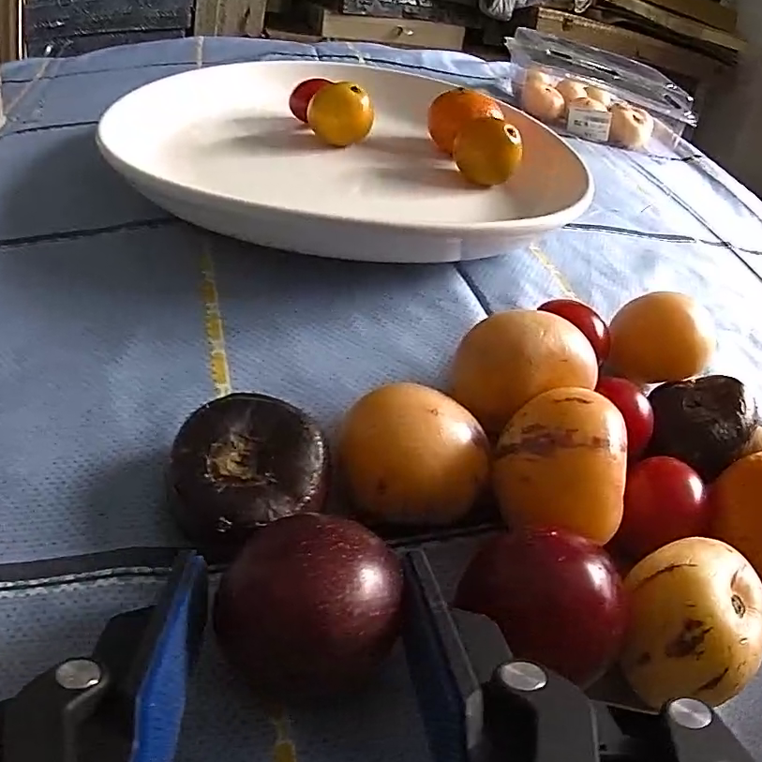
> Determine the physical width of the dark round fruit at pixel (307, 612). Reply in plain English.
It's about 3.6 cm across.
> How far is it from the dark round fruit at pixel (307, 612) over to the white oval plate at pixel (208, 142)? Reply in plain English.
That's roughly 28.6 cm.
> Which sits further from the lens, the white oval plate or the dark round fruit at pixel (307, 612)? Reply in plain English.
That's the white oval plate.
